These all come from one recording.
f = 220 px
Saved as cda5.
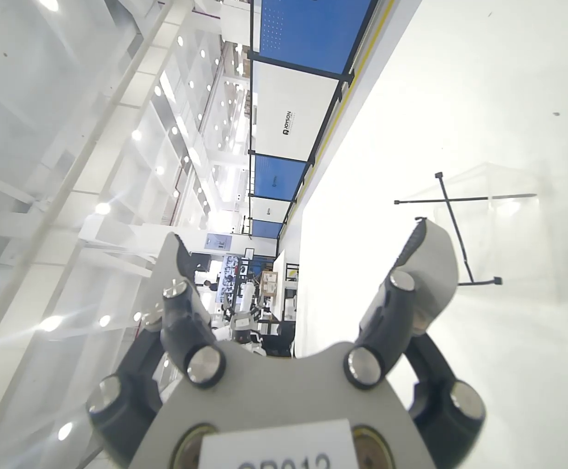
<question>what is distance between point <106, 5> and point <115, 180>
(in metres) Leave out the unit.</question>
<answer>2.74</answer>
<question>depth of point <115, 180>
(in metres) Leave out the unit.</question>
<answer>3.86</answer>
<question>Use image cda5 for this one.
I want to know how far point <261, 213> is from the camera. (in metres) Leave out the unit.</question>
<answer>5.25</answer>
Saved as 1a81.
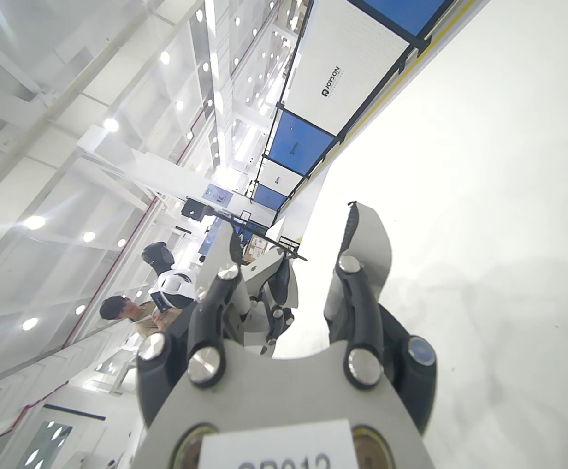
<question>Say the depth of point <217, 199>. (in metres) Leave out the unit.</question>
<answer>4.83</answer>
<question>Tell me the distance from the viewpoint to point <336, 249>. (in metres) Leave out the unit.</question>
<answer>0.39</answer>
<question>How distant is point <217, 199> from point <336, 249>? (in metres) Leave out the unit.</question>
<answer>4.79</answer>
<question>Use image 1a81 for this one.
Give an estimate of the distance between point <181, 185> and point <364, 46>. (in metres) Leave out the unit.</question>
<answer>4.14</answer>
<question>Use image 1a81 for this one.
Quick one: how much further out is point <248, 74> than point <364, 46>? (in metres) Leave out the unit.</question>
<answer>3.66</answer>
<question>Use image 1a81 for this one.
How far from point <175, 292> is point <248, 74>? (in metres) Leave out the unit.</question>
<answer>6.33</answer>
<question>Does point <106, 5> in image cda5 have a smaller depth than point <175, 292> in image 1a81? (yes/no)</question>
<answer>No.</answer>
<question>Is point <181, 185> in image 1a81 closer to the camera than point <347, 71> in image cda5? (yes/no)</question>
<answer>No.</answer>
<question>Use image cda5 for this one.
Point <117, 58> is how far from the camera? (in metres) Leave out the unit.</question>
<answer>3.48</answer>
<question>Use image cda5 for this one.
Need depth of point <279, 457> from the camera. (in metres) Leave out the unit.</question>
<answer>0.05</answer>
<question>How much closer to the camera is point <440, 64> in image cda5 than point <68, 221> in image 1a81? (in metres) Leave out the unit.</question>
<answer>4.07</answer>
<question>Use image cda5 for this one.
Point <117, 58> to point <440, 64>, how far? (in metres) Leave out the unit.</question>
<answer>5.30</answer>
